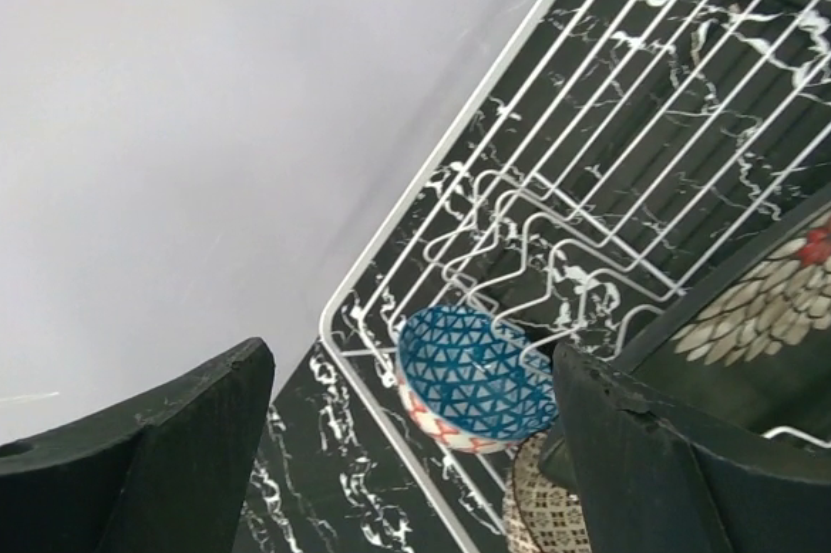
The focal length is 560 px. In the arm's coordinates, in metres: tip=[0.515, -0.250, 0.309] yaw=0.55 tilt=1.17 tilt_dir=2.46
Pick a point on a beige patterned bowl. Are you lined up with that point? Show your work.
Beige patterned bowl: at (545, 521)
Spot straight below the gripper: (678, 378)
Offset right in the picture: about -0.043 m
Offset up in the picture: about -0.077 m
Picture right, in the arm's axes = (cos(yaw), sin(yaw)) = (cos(0.55), sin(0.55)) = (0.853, 0.523)
Picture up, in the arm's axes = (-sin(yaw), cos(yaw)) = (-0.523, 0.853)
Move = offset right * picture right + offset up * picture up = -0.043 * (0.853, 0.523) + (-0.077) * (-0.523, 0.853) = (0.004, -0.088) m
Goal = tip + move = (0.515, -0.250) + (0.004, -0.088) = (0.519, -0.338) m
Distance to move = sqrt(0.004^2 + (-0.088)^2) = 0.088 m
Lined up (within 0.02 m)? 0.088 >= 0.02, so no
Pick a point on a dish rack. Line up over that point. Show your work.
Dish rack: at (678, 93)
Spot straight below the gripper: (678, 378)
Offset right in the picture: about 0.017 m
Offset up in the picture: about 0.203 m
Picture right, in the arm's axes = (cos(yaw), sin(yaw)) = (cos(0.55), sin(0.55)) = (0.853, 0.523)
Picture up, in the arm's axes = (-sin(yaw), cos(yaw)) = (-0.523, 0.853)
Move = offset right * picture right + offset up * picture up = 0.017 * (0.853, 0.523) + 0.203 * (-0.523, 0.853) = (-0.092, 0.182) m
Goal = tip + move = (0.515, -0.250) + (-0.092, 0.182) = (0.423, -0.068) m
Distance to move = sqrt((-0.092)^2 + 0.182^2) = 0.204 m
Already lined up (within 0.02 m)? 0.204 >= 0.02, so no
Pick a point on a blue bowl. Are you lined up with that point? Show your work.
Blue bowl: at (463, 370)
Spot straight below the gripper: (678, 378)
Offset right in the picture: about -0.145 m
Offset up in the picture: about 0.006 m
Picture right, in the arm's axes = (cos(yaw), sin(yaw)) = (cos(0.55), sin(0.55)) = (0.853, 0.523)
Picture up, in the arm's axes = (-sin(yaw), cos(yaw)) = (-0.523, 0.853)
Move = offset right * picture right + offset up * picture up = -0.145 * (0.853, 0.523) + 0.006 * (-0.523, 0.853) = (-0.127, -0.071) m
Goal = tip + move = (0.515, -0.250) + (-0.127, -0.071) = (0.388, -0.321) m
Distance to move = sqrt((-0.127)^2 + (-0.071)^2) = 0.145 m
Lined up (within 0.02 m)? 0.145 >= 0.02, so no
